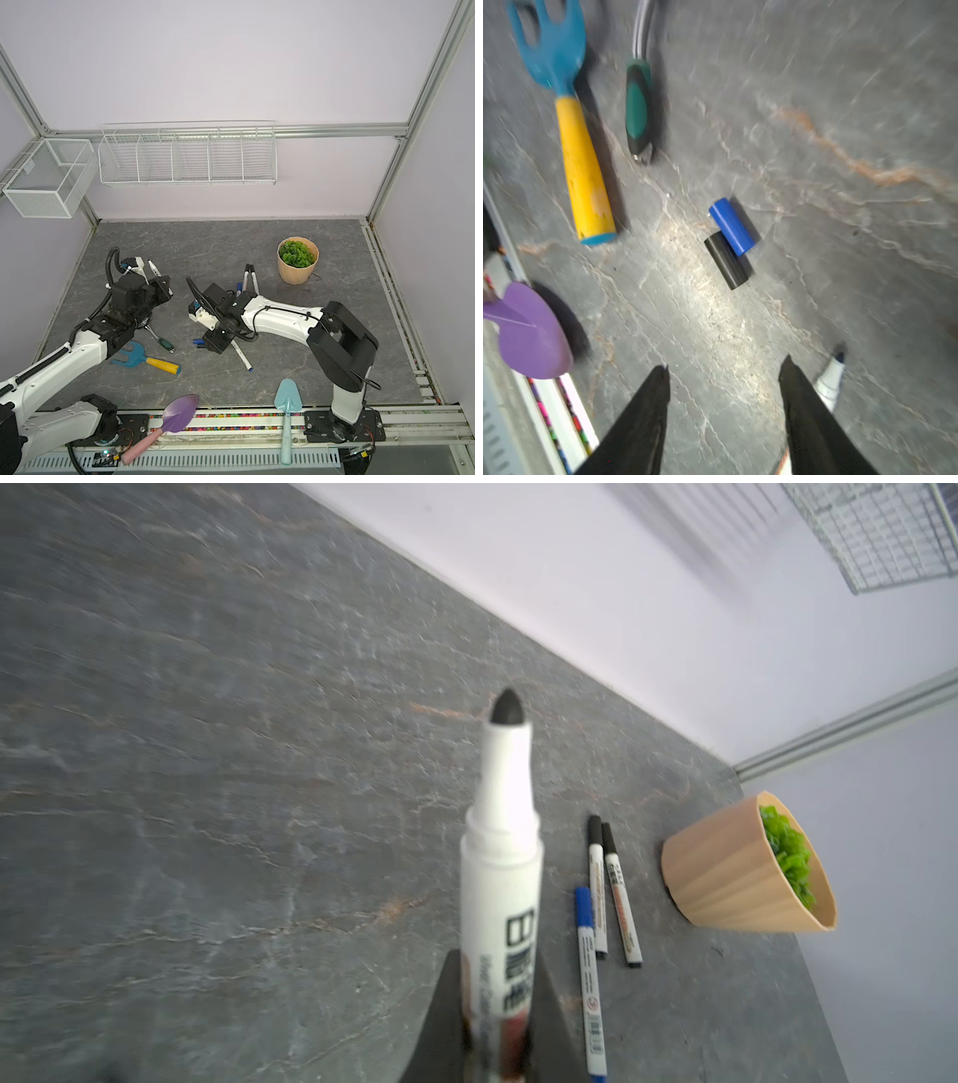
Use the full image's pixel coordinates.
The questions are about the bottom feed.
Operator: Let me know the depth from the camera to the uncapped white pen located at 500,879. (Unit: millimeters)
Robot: 52mm.
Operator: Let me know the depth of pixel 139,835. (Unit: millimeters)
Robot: 179mm.
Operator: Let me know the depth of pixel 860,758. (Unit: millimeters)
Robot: 613mm.
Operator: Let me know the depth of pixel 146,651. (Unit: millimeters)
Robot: 214mm.
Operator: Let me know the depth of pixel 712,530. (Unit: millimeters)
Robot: 399mm.
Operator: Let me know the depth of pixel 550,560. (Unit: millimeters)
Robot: 423mm.
